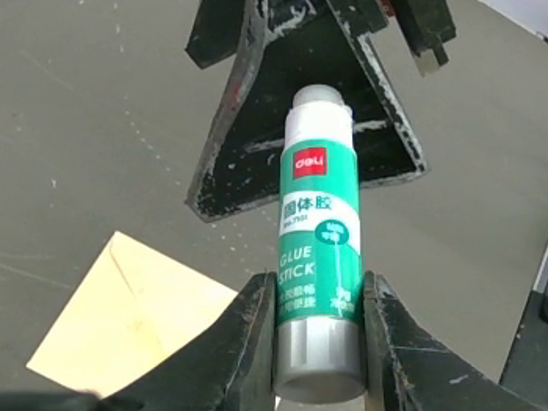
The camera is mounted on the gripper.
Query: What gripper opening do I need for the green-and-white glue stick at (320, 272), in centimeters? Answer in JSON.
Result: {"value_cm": 1.9}
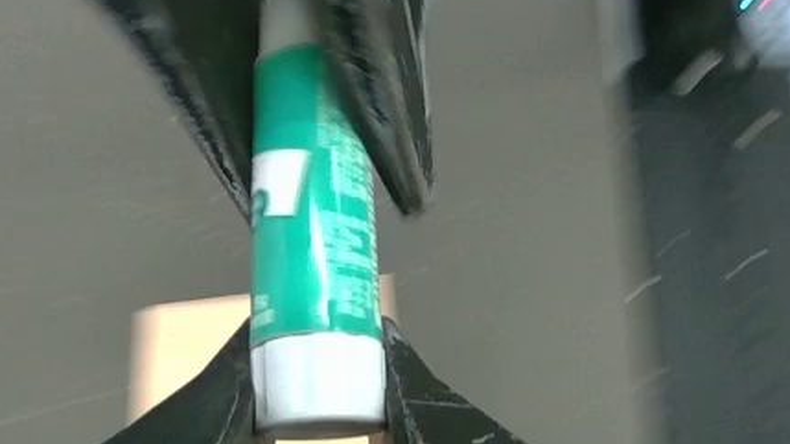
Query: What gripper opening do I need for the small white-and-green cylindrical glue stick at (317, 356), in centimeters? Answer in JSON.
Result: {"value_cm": 1.9}
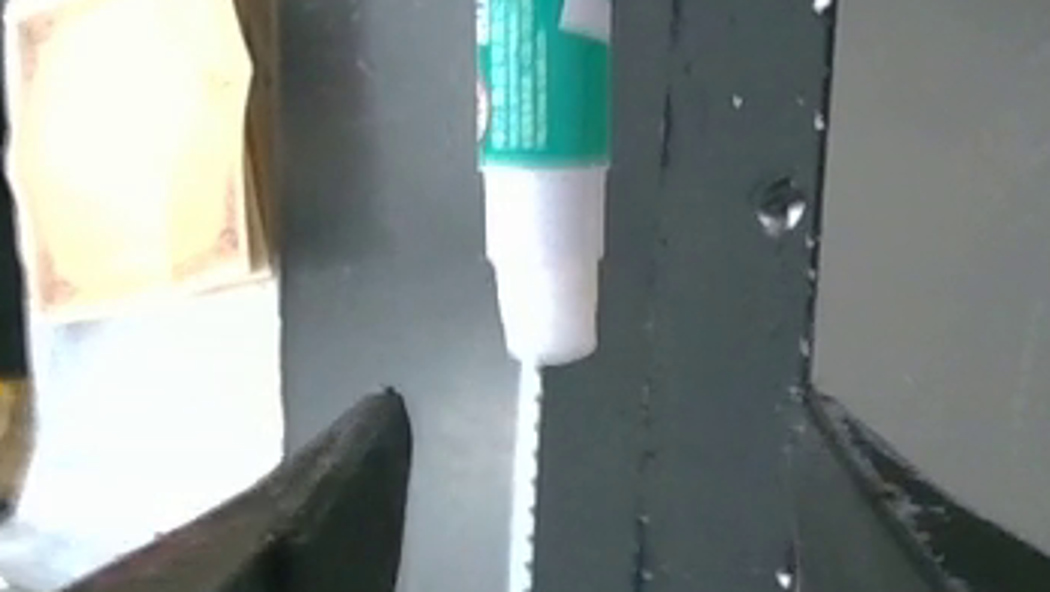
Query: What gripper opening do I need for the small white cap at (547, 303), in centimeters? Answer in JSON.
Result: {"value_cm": 1.4}
